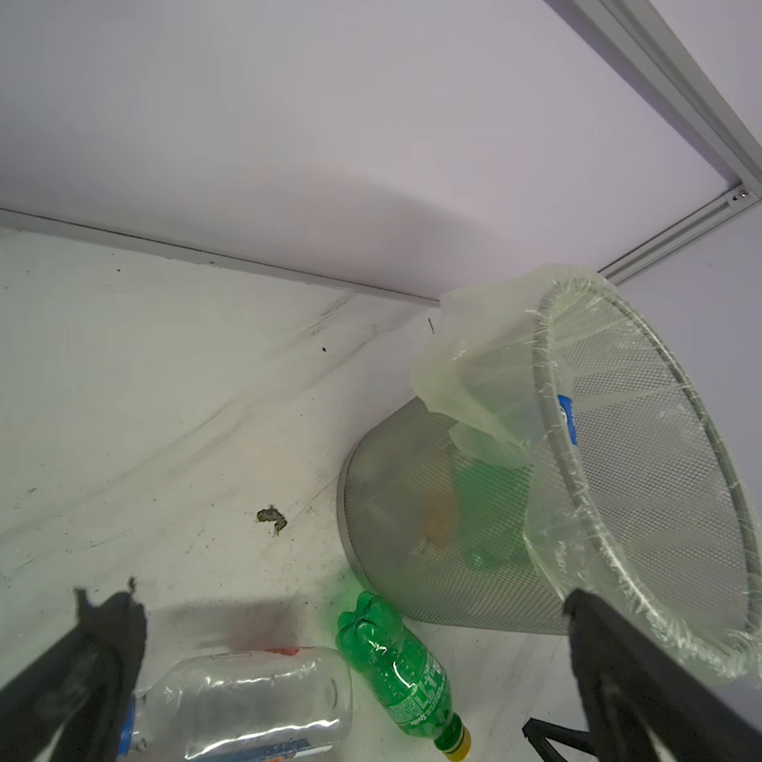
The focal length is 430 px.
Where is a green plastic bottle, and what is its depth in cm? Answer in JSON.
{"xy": [385, 652], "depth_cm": 37.5}
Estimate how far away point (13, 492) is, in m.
0.319
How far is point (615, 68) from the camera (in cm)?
39.4
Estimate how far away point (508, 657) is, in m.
0.516
